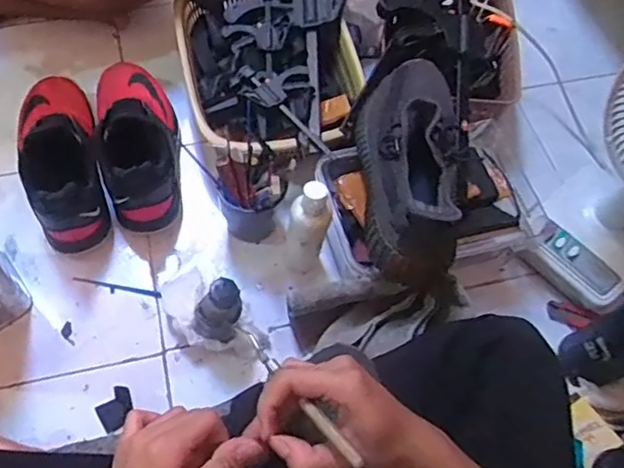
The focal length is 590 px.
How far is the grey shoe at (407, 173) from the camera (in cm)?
66.7
